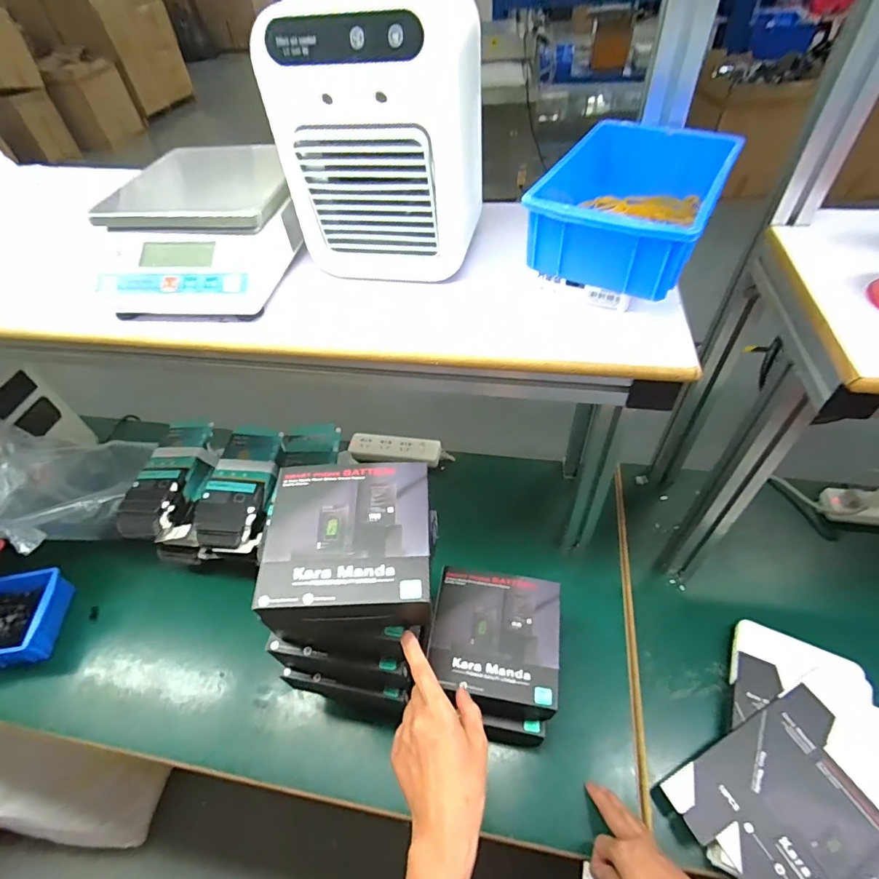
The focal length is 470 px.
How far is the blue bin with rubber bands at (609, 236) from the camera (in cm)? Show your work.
Edges: (522, 197), (720, 196)
True size ≈ 18.1 cm
Size in pixels = sqrt((720 - 522)^2 + (197 - 196)^2) = 198 px
Depth = focal length * true size / size in pixels = 470 * 18.1 / 198 = 43.0 cm
